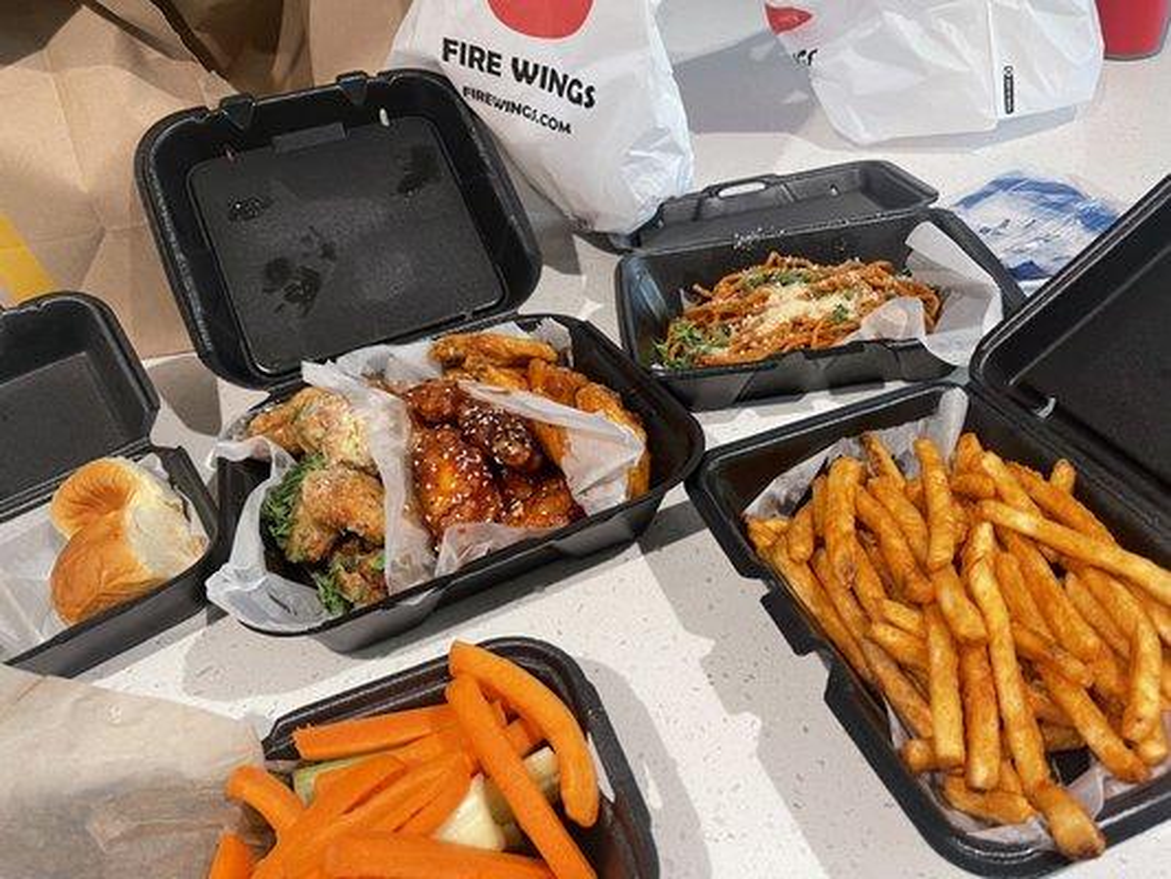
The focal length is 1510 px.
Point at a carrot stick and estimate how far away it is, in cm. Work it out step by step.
Position in the image: (539, 717)
Edge pixels: (462, 642), (596, 818)
Apparent size = √((596 − 462)² + (818 − 642)²) = 221 px
Actual size ≈ 9.3 cm
Distance = focal length × actual size / apparent size = 1510 × 9.3 / 221 = 63.5 cm
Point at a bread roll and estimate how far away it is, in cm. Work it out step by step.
Position in the image: (121, 559)
Edge pixels: (53, 596), (187, 524)
Apparent size = √((187 − 53)² + (596 − 524)²) = 152 px
Actual size ≈ 7.5 cm
Distance = focal length × actual size / apparent size = 1510 × 7.5 / 152 = 74.5 cm
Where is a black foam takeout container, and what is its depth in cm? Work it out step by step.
Position in the image: (370, 273)
Edge pixels: (212, 110), (620, 541)
Apparent size = √((620 − 212)² + (541 − 110)²) = 593 px
Actual size ≈ 35.1 cm
Distance = focal length × actual size / apparent size = 1510 × 35.1 / 593 = 89.4 cm
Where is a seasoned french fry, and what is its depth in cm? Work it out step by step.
Position in the image: (1005, 664)
Edge pixels: (974, 528), (1033, 787)
Apparent size = √((1033 − 974)² + (787 − 528)²) = 266 px
Actual size ≈ 11.0 cm
Distance = focal length × actual size / apparent size = 1510 × 11.0 / 266 = 62.4 cm
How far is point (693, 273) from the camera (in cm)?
90.5
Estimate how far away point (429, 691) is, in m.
0.661
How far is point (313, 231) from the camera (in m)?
0.894
